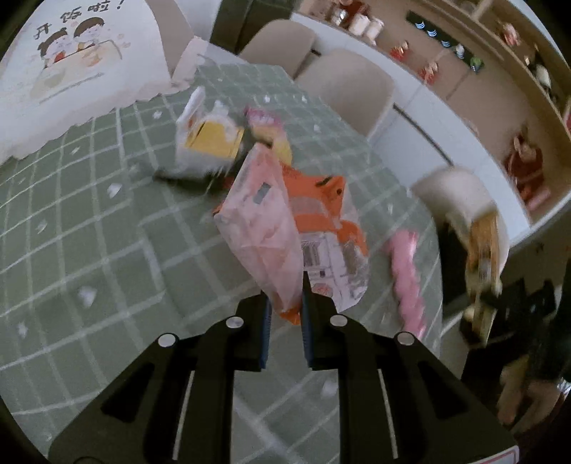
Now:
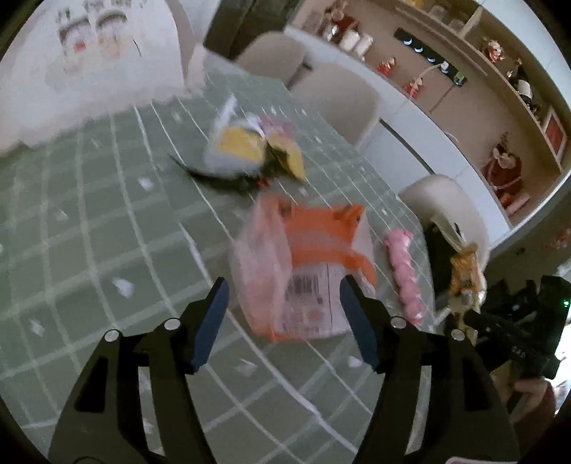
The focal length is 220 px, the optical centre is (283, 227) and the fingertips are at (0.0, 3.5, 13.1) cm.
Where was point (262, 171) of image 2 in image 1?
[234, 168]
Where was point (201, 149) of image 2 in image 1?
[175, 148]
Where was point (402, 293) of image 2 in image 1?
[400, 309]
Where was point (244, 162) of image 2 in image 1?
[214, 160]
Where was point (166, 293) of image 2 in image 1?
[126, 304]
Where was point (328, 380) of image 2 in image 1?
[296, 405]
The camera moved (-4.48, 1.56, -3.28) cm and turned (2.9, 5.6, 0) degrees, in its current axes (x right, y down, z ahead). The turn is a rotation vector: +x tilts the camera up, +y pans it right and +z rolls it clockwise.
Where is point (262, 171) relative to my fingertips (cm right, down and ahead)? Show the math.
Same point in image 1: (234, 168)
Lens distortion: small
Corrected for the turn = (234, 168) rotated by (-2.9, -5.6, 0) degrees = (212, 178)
Disparity in x = 212 - 262 = -50 px
Pixels from centre = 212 - 283 = -71 px
Depth = (focal length × move right - pixels from centre × move ahead) / disparity = (220 × (-4.48) - (-71) × (-3.28)) / (-50) = (-985.6 - 232.88) / (-50) = -1218.48 / (-50) = 24.4 cm
Right of the camera = (x - centre x) × depth / focal length = (262 - 283) × 24.4 / 220 = -2.3 cm
Down from the camera = (y - centre y) × depth / focal length = (171 - 227) × 24.4 / 220 = -6.2 cm
From the fingertips = (right, down, depth) - fingertips = (-2.3, -6.2, 24.4) - (0.0, 3.5, 13.1) = (-2.3, -9.7, 11.3) cm
Would closing now pinch that exact spot? no
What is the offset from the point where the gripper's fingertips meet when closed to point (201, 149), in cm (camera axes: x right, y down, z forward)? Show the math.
Same point in image 1: (175, 148)
Lens distortion: too large to triangulate
Estimated depth ≈ 24.8 cm
Right of the camera ≈ -10.3 cm
Down from the camera ≈ -9.7 cm
From the fingertips = (right, down, depth) - fingertips = (-10.3, -9.7, 24.8) - (0.0, 3.5, 13.1) = (-10.3, -13.2, 11.7) cm
Would closing now pinch that exact spot? no
